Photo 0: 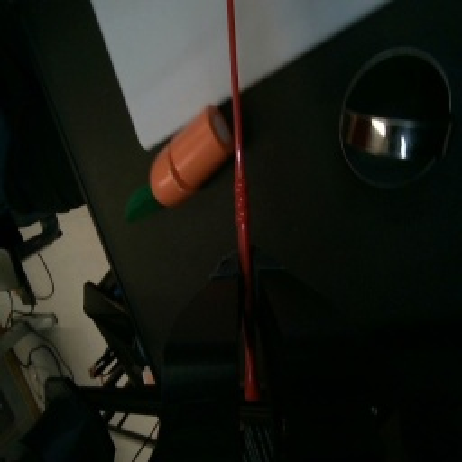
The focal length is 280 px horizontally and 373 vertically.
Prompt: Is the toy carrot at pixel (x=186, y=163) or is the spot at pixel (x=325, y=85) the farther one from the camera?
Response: the toy carrot at pixel (x=186, y=163)

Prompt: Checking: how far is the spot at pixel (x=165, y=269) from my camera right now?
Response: 305 mm

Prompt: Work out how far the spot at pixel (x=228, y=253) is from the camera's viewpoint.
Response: 263 mm

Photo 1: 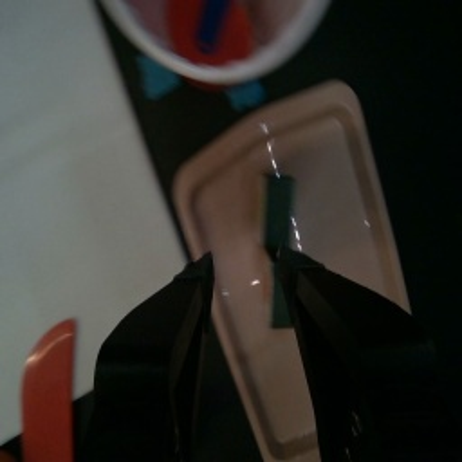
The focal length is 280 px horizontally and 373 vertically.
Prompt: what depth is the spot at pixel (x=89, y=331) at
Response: 219 mm

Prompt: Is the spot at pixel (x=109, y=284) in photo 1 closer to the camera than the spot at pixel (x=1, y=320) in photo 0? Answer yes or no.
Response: yes

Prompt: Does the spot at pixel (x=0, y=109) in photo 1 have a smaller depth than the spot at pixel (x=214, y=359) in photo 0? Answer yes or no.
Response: no

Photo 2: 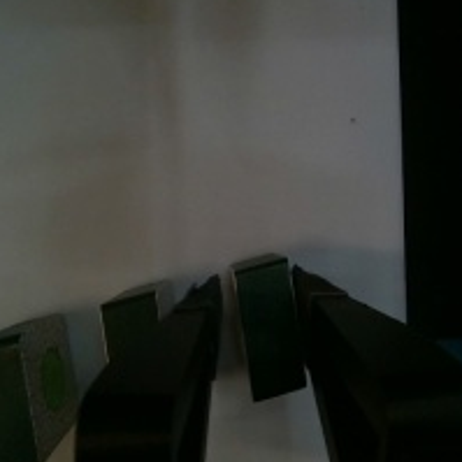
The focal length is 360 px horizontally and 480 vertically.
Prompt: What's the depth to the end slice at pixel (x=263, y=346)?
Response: 124 mm

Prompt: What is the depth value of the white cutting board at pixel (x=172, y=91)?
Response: 166 mm

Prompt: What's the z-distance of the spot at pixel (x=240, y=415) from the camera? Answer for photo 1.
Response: 236 mm

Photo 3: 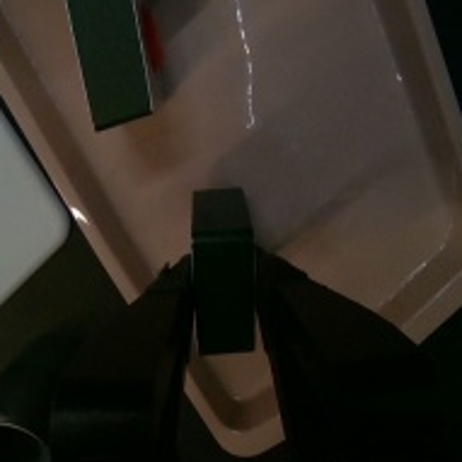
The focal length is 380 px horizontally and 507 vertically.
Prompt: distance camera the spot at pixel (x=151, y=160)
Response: 157 mm

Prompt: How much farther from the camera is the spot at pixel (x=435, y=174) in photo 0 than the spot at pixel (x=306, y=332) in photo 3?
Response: 87 mm

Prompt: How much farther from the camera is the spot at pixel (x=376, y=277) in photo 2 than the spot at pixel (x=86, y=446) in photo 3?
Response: 97 mm

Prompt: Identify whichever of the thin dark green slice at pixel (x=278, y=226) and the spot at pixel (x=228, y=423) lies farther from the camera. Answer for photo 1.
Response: the spot at pixel (x=228, y=423)

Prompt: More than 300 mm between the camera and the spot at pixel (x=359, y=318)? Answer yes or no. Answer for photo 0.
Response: no

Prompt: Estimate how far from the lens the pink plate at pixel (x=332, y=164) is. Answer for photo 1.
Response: 218 mm

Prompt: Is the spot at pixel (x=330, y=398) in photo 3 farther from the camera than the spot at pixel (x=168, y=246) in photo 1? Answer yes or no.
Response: no

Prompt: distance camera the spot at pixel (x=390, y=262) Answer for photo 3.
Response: 175 mm

